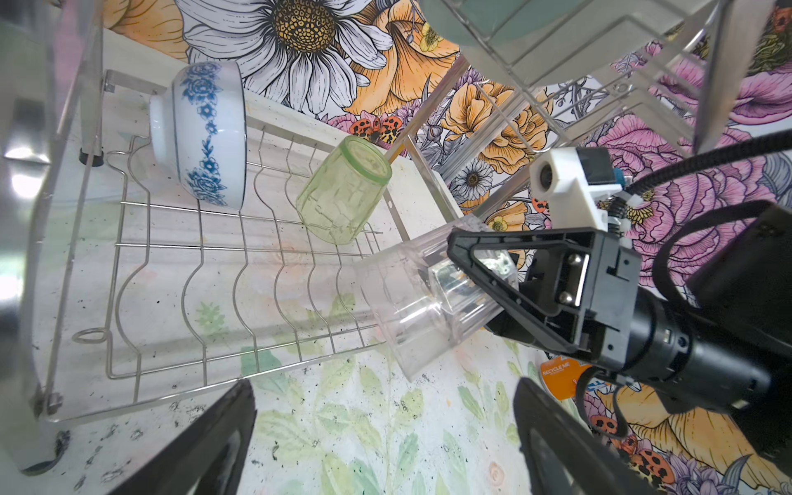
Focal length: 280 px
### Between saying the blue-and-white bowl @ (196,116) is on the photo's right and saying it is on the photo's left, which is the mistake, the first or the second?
the first

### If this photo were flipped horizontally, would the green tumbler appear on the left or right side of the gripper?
right

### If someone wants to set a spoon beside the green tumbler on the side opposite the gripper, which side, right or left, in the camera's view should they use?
left

